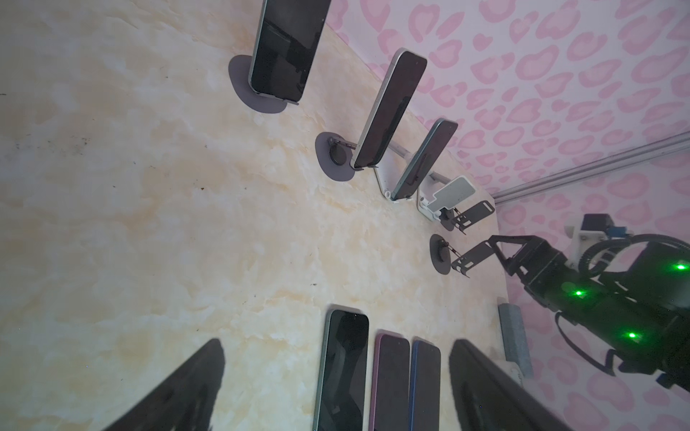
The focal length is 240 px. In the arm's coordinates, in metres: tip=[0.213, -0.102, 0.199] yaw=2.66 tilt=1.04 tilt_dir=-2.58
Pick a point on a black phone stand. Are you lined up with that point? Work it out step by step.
Black phone stand: at (267, 105)
Spot straight below the gripper: (209, 330)
Gap right in the image ≈ 0.027 m
Gap up in the image ≈ 0.272 m
Image right, in the arm's axes = (cos(yaw), sin(yaw)) = (cos(2.66), sin(2.66)) = (-0.886, 0.463)
Image up, in the arm's axes = (-sin(yaw), cos(yaw)) = (-0.463, -0.886)
Move = gap right × image right + gap up × image up = 0.027 × (-0.886, 0.463) + 0.272 × (-0.463, -0.886) = (-0.150, -0.228) m
Target = tip + move = (0.213, -0.102) + (-0.150, -0.228) = (0.063, -0.330) m
Distance to move = √((-0.150)² + (-0.228)²) = 0.273 m
Lined up (within 0.02 m)? 0.273 ≥ 0.02, so no
